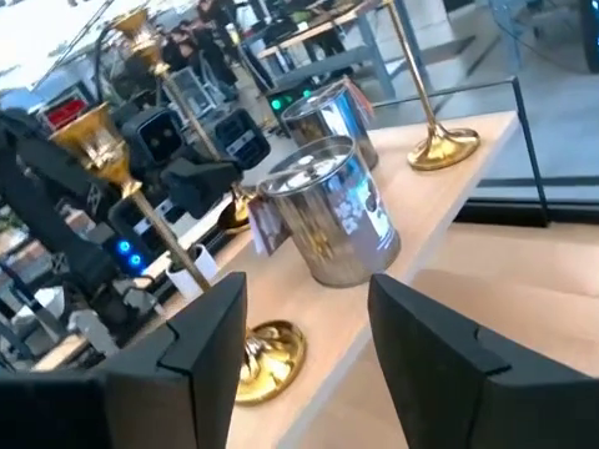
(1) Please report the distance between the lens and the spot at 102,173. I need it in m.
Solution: 0.202m
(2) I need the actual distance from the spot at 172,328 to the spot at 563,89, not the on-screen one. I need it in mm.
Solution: 2991mm
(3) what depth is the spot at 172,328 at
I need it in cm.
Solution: 7.0cm
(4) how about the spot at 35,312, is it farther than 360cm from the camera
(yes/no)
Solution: no
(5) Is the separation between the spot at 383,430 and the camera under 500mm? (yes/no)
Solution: yes
